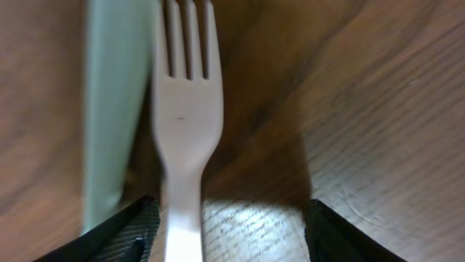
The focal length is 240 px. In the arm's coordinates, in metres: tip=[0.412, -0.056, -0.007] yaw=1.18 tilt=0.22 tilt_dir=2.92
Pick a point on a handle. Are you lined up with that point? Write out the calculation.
Handle: pixel (184, 229)
Spot straight below the gripper: (230, 210)
Gap right in the image ≈ -0.019 m
Gap up in the image ≈ -0.009 m
Image right, in the arm's axes = (cos(yaw), sin(yaw)) = (cos(1.18), sin(1.18)) = (0.381, 0.925)
Image up, in the arm's axes = (-sin(yaw), cos(yaw)) = (-0.925, 0.381)
Move = gap right × image right + gap up × image up = -0.019 × (0.381, 0.925) + (-0.009) × (-0.925, 0.381) = (0.001, -0.021) m
Goal = tip + move = (0.412, -0.056) + (0.001, -0.021) = (0.413, -0.077) m
Length of the move = √(0.001² + (-0.021)²) = 0.021 m
Lined up (within 0.02 m)? 0.021 ≥ 0.02, so no
